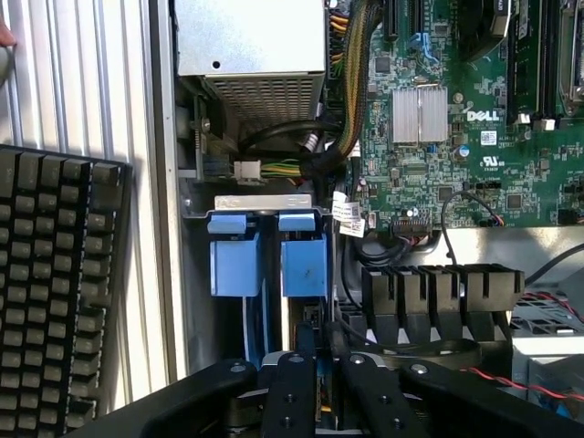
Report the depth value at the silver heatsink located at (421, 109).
about 289 mm

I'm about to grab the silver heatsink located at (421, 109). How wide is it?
about 44 mm

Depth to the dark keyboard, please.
about 294 mm

